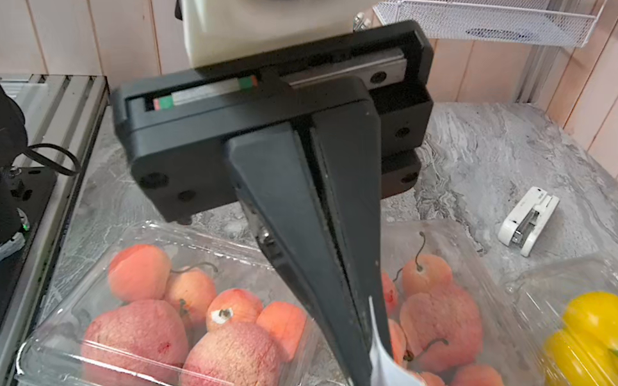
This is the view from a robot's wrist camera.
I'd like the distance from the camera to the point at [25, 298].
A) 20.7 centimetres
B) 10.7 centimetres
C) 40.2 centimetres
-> C) 40.2 centimetres
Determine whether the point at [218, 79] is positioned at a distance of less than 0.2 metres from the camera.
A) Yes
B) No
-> A) Yes
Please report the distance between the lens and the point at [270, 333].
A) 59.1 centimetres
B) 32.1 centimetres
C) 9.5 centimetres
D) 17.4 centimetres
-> B) 32.1 centimetres
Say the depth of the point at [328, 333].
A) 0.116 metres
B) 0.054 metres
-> A) 0.116 metres
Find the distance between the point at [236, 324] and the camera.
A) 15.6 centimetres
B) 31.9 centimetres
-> B) 31.9 centimetres
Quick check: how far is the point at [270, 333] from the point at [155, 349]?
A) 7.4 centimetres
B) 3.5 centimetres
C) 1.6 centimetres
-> A) 7.4 centimetres
